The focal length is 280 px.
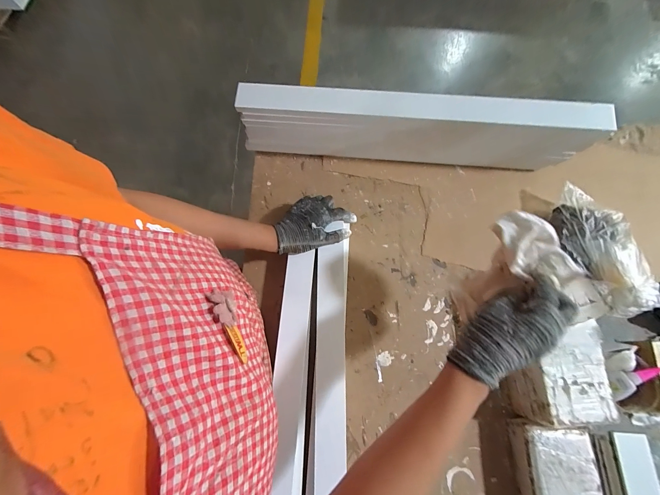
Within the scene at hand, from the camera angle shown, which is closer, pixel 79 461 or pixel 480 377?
pixel 79 461

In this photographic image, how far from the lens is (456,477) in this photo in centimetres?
47.5

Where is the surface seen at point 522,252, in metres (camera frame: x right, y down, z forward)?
(0.222, 0.005, 0.324)

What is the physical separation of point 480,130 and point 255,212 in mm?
462

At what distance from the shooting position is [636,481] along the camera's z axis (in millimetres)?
467

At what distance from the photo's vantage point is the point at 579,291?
1.450 feet

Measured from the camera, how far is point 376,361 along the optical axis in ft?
1.714

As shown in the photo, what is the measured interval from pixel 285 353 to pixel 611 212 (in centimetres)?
65.6

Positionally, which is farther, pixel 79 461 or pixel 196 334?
pixel 196 334

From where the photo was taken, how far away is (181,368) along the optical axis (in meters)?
0.200

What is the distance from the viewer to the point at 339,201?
613 mm

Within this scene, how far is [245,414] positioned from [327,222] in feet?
1.153

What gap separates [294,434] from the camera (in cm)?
43.6

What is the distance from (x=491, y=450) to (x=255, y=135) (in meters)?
0.738

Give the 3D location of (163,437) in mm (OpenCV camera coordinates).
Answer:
(-95, 109, 161)

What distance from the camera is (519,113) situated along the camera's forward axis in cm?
48.1

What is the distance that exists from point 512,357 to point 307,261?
0.339 metres

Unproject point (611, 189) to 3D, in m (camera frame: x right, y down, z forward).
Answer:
(0.643, -0.133, 0.641)

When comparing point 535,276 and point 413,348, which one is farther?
point 413,348

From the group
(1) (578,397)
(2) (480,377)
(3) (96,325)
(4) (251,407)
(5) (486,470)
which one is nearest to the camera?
(3) (96,325)

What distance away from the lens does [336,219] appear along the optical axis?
527 mm

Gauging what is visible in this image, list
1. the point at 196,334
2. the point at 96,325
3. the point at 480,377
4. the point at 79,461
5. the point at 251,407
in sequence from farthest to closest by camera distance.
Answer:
the point at 480,377
the point at 251,407
the point at 196,334
the point at 96,325
the point at 79,461

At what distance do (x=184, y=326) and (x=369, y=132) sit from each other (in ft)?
1.528
